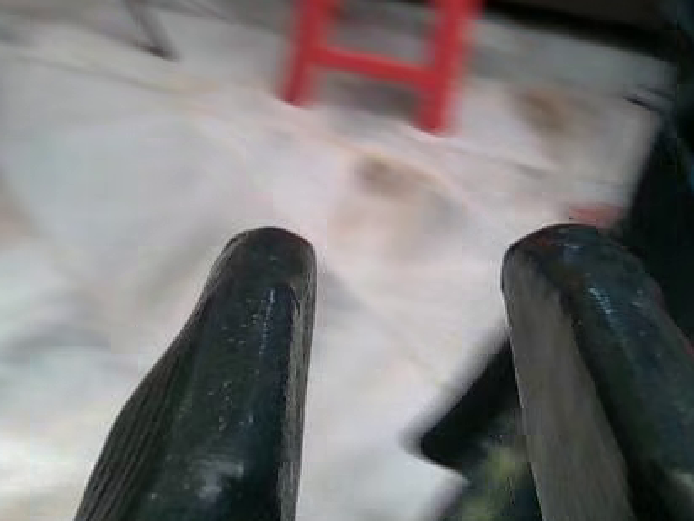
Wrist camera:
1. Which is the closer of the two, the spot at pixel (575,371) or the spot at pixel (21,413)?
the spot at pixel (575,371)
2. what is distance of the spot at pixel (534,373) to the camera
8.6 cm
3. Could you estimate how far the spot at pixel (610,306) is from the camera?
7.3 cm
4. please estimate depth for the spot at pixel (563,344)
7.6 cm
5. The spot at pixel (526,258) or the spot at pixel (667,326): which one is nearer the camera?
the spot at pixel (667,326)
